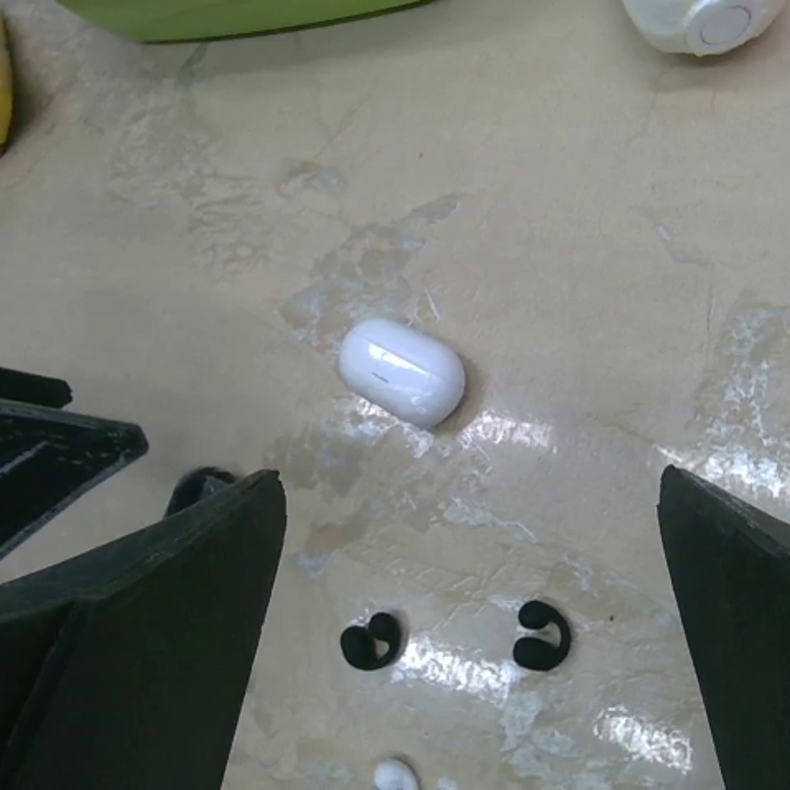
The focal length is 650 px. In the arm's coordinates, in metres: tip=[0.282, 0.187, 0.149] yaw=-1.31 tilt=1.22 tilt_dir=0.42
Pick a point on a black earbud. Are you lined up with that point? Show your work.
Black earbud: at (534, 654)
Spot straight below the gripper: (598, 539)
Gap right in the picture ~ -0.026 m
Gap up in the picture ~ -0.045 m
Picture right, in the arm's axes = (cos(yaw), sin(yaw)) = (cos(-1.31), sin(-1.31)) = (0.258, -0.966)
Picture up, in the arm's axes = (-sin(yaw), cos(yaw)) = (0.966, 0.258)
Move = gap right * picture right + gap up * picture up = -0.026 * (0.258, -0.966) + (-0.045) * (0.966, 0.258) = (-0.050, 0.014) m
Goal = tip + move = (0.282, 0.187) + (-0.050, 0.014) = (0.232, 0.201) m
Length of the move = sqrt((-0.050)**2 + 0.014**2) = 0.052 m
Lined up (within 0.02 m)? 0.052 >= 0.02, so no
